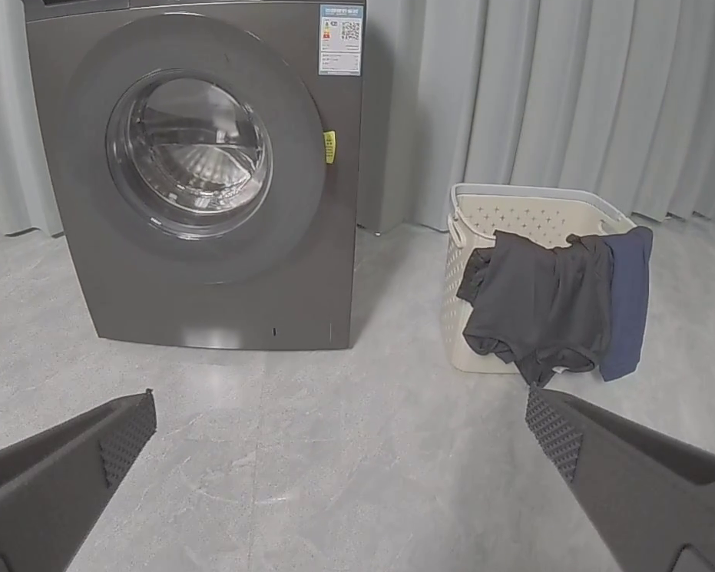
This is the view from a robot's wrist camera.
Query: Tell me if the spot at pixel (661, 254) is farther away than the spot at pixel (130, 524).
1. No 2. Yes
Result: 2
Query: Roughly how far is the spot at pixel (223, 224) from the spot at pixel (190, 476) in the actual scene?
1. 53.3 inches 2. 17.6 inches 3. 92.6 inches 4. 30.7 inches
Result: 2
Query: quick check: the spot at pixel (470, 319) or the spot at pixel (231, 11) closer to cam?
1. the spot at pixel (470, 319) 2. the spot at pixel (231, 11)
Result: 2
Query: Of the two, the spot at pixel (368, 408) and the spot at pixel (190, 476), which is closest to the camera?
1. the spot at pixel (190, 476) 2. the spot at pixel (368, 408)
Result: 1
Query: Give the depth of the spot at pixel (223, 224) relative to the camera.
1. 27.5 inches 2. 59.6 inches 3. 18.6 inches 4. 40.4 inches
Result: 1
Query: If I drew a straight line from the spot at pixel (368, 408) to the spot at pixel (661, 254), how long would it be?
1. 130.7 inches 2. 50.9 inches 3. 81.6 inches
Result: 2
Query: So how far is the spot at pixel (231, 11) from the spot at pixel (470, 319)?
1. 14.5 inches 2. 25.3 inches
Result: 2
